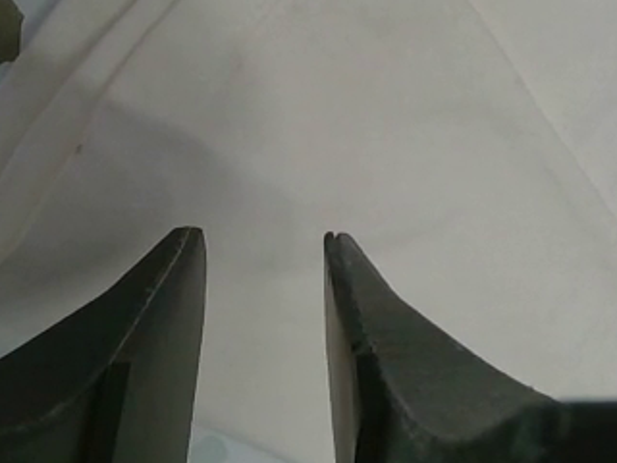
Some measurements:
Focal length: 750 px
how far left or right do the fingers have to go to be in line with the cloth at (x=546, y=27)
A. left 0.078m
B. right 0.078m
B
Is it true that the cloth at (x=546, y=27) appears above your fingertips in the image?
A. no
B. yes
B
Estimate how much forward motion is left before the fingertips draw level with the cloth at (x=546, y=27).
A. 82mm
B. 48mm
A
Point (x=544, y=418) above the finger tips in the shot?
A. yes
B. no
B
